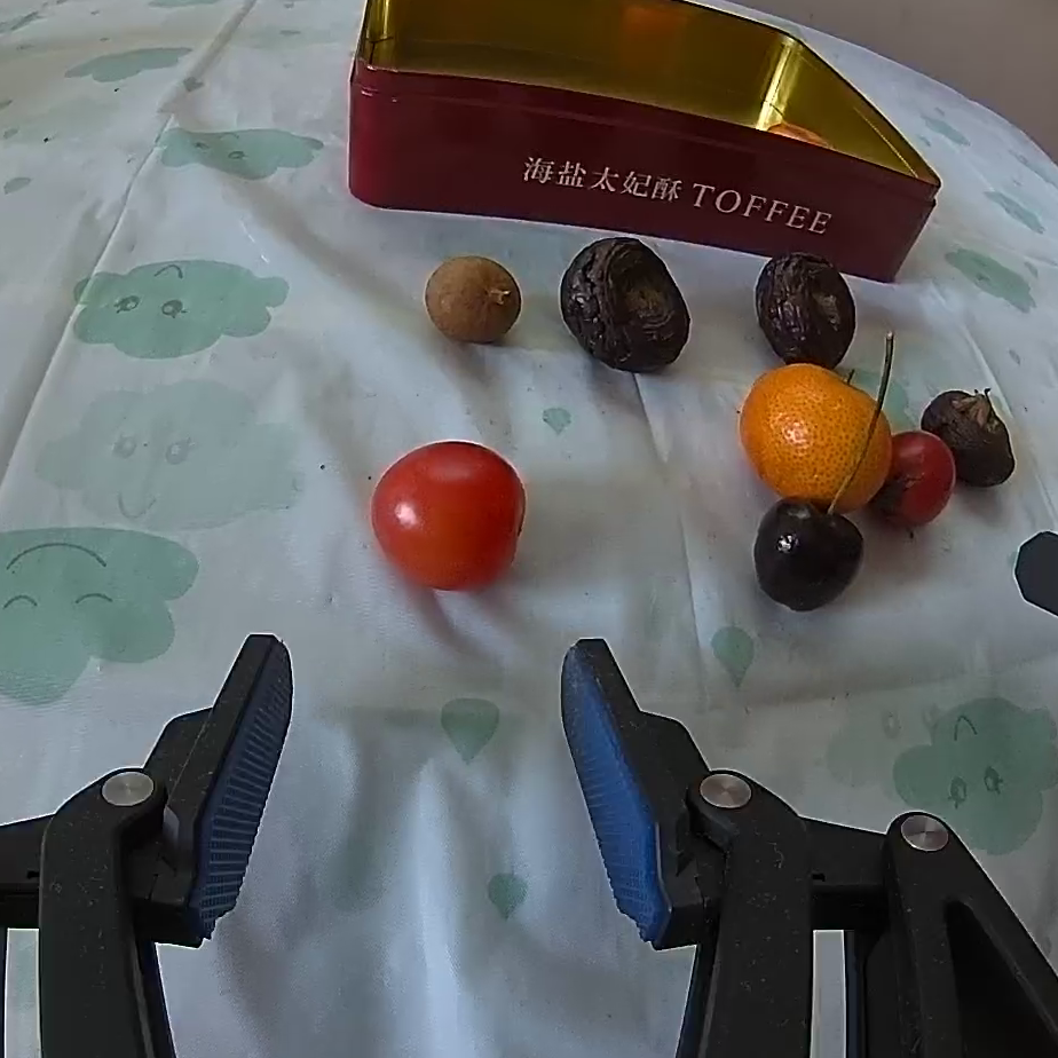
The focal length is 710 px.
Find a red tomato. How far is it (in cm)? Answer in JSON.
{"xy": [448, 508], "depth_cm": 13.5}
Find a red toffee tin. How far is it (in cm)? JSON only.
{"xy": [530, 95], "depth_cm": 19.7}
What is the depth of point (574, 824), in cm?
12.1
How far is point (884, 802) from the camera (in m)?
0.125
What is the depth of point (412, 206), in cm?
23.2
